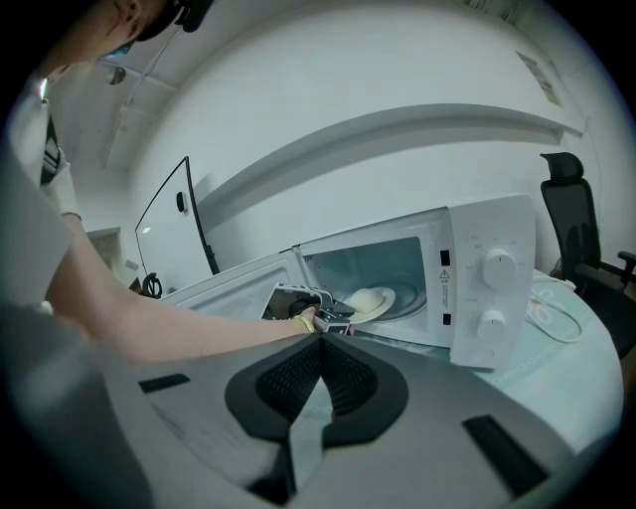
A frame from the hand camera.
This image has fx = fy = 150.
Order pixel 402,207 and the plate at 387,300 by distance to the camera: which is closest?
the plate at 387,300

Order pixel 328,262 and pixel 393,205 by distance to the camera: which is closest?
pixel 328,262

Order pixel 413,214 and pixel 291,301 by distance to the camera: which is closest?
pixel 413,214

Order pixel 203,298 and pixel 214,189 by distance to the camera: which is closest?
pixel 203,298

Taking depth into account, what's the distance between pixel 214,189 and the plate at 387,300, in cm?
106.3 cm

